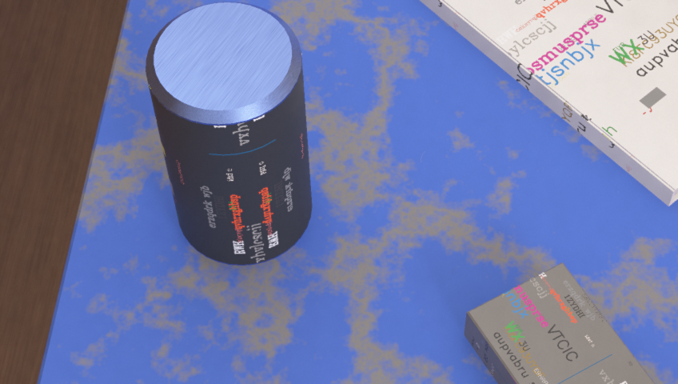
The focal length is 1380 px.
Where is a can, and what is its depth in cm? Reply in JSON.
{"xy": [233, 130], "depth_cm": 56.8}
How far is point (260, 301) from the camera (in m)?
0.65
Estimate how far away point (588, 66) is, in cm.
70.8
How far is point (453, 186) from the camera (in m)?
0.69
